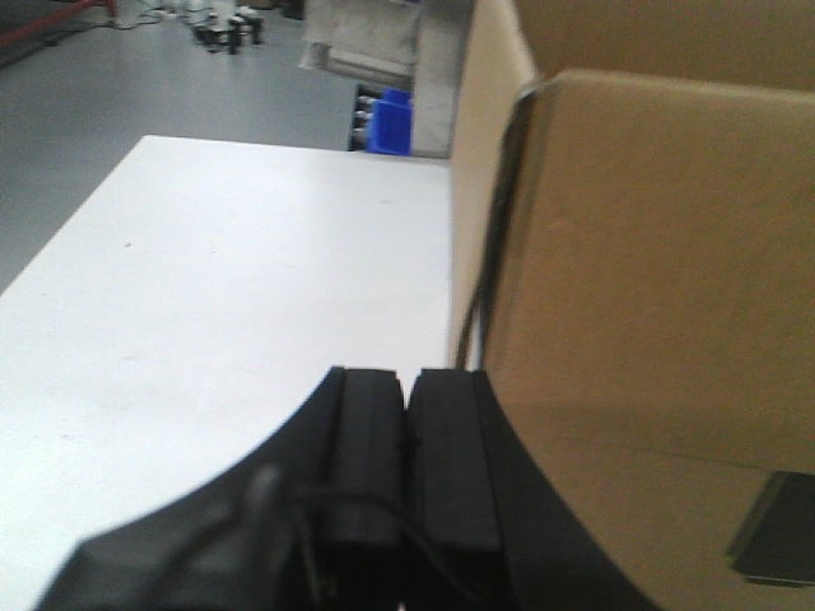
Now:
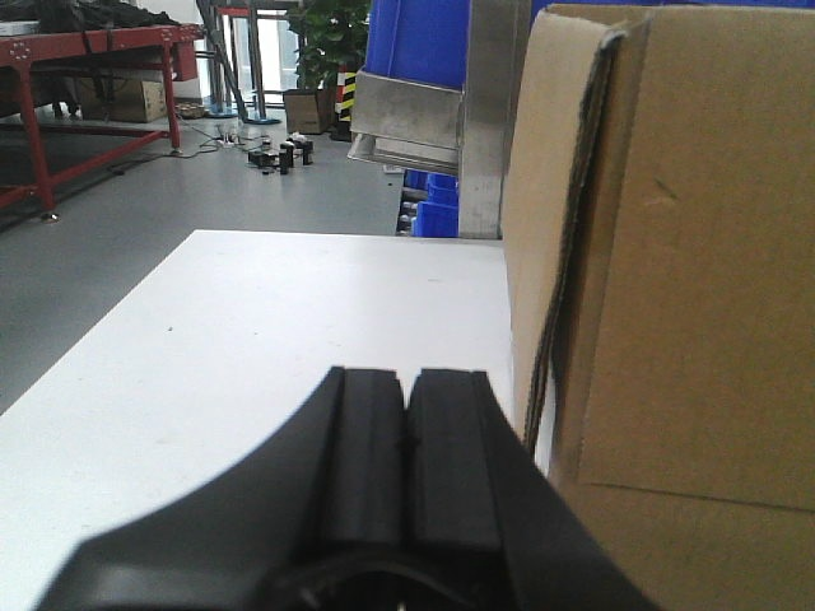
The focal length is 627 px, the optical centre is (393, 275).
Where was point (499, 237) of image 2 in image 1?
[449, 158]
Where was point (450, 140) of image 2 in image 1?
[405, 55]
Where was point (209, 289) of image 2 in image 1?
[164, 205]
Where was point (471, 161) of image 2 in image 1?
[425, 80]
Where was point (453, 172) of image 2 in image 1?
[408, 88]
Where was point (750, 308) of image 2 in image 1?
[627, 306]
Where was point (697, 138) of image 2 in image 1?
[593, 178]
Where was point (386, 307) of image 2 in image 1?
[339, 229]
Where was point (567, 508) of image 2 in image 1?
on the gripper
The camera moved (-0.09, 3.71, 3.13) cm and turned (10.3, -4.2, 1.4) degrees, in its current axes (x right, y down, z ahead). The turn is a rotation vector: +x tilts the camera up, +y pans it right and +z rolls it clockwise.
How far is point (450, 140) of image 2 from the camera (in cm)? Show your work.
Match in image 1: (405, 55)
Lens distortion: small
With the camera's turn undone = (405, 55) rotated by (-10.3, 4.2, -1.4) degrees = (446, 174)
Parallax in y = 174 - 140 = 34 px
Pixels from centre = 174 - 275 = -101 px
Depth = (focal length * move down - pixels from centre * move ahead) / parallax = (627 * 3.71 - (-101) * 3.13) / 34 = (2326.17 - (-316.13)) / 34 = 2642.3 / 34 = 77.7 cm
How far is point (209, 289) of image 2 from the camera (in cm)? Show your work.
Match in image 1: (164, 205)
Lens distortion: small
With the camera's turn undone = (164, 205) rotated by (-10.3, 4.2, -1.4) degrees = (215, 323)
Parallax in y = 323 - 289 = 34 px
Pixels from centre = 323 - 275 = 48 px
Depth = (focal length * move down - pixels from centre * move ahead) / parallax = (627 * 3.71 - 48 * 3.13) / 34 = (2326.17 - 150.24) / 34 = 2175.93 / 34 = 64.0 cm
